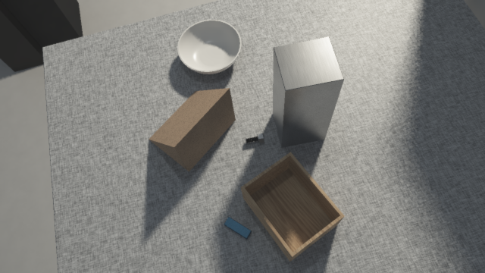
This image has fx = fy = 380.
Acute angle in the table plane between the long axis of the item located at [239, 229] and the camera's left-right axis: 32°
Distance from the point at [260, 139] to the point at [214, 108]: 5.2 inches
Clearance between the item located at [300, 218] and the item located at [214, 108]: 4.8 inches
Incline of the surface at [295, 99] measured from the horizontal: 90°
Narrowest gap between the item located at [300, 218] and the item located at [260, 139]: 2.7 inches
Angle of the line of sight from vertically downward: 25°
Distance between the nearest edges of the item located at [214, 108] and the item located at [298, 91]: 3.2 inches
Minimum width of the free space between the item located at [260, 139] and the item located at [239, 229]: 6.1 inches
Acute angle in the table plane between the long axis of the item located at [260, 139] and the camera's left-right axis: 10°
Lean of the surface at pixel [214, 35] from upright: 47°
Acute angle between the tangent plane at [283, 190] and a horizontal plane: 0°
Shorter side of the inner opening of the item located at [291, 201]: 4.1 inches
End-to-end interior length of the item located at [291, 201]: 5.4 inches
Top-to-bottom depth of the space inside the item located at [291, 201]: 2.7 inches
